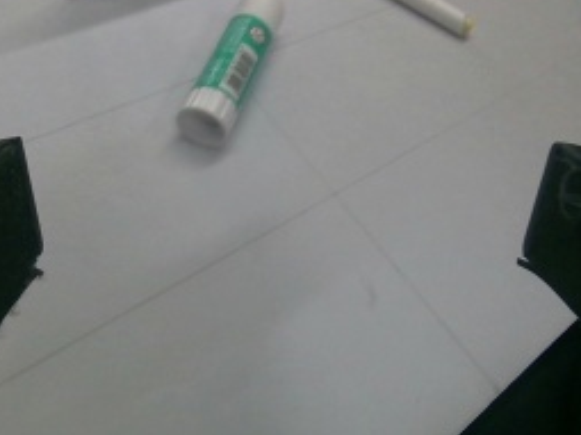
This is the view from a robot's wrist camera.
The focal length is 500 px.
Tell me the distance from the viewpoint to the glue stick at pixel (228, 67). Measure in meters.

About 0.228 m from the camera.

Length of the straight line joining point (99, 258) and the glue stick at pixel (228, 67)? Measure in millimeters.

Just about 105 mm.

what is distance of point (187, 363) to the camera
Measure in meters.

I'd estimate 0.183 m.

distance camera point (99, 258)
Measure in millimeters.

Maybe 194 mm.

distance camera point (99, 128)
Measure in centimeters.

Approximately 22.4 cm.

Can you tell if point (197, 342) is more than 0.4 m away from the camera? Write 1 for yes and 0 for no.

0

